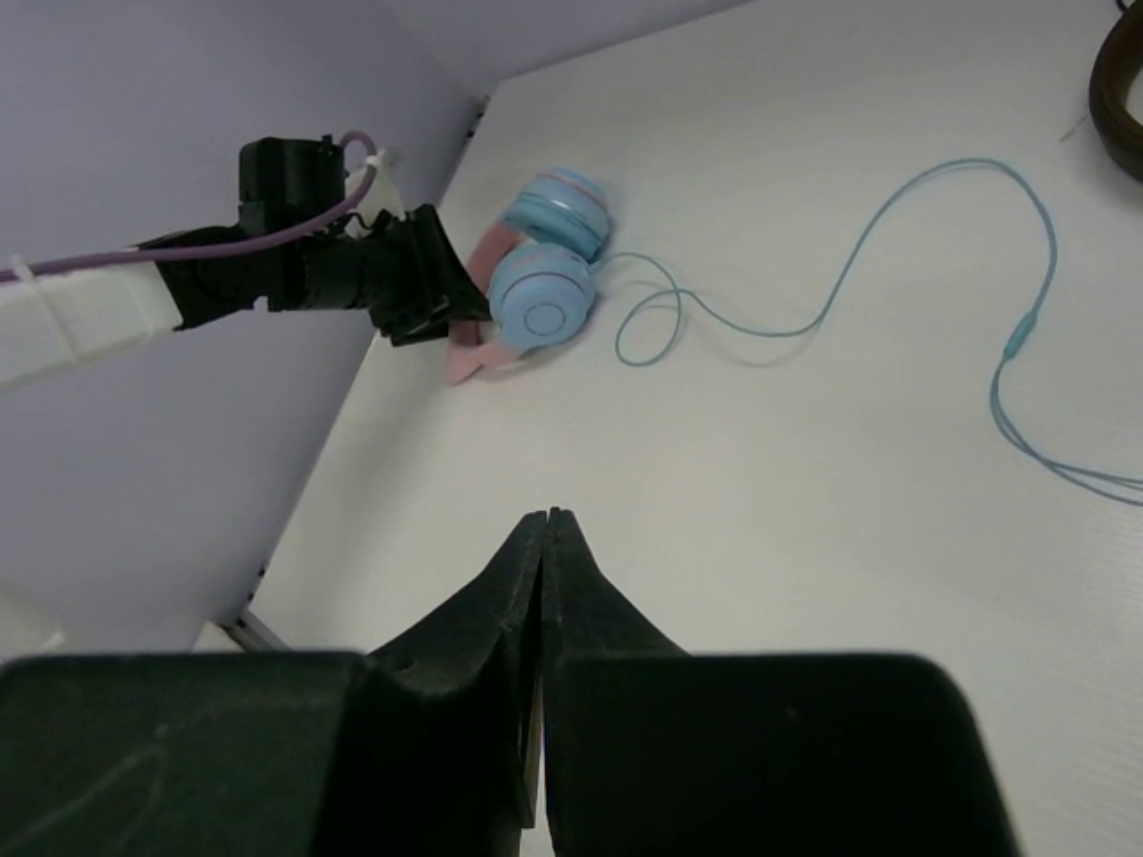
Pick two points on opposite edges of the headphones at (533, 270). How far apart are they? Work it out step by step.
Real size ≈ 16.4 cm
Opposite edges: (510, 361), (561, 168)
Apparent size = √((561 - 510)² + (361 - 168)²) = 200 px
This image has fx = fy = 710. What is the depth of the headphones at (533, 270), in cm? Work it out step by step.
Depth = focal length · real size / apparent size = 710 · 16.4 / 200 = 58.2 cm
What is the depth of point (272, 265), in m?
0.480
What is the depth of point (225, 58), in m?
0.727
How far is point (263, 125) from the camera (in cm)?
76.1
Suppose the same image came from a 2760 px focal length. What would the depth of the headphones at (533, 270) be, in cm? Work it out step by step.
Depth = focal length · real size / apparent size = 2760 · 16.4 / 200 = 226.3 cm
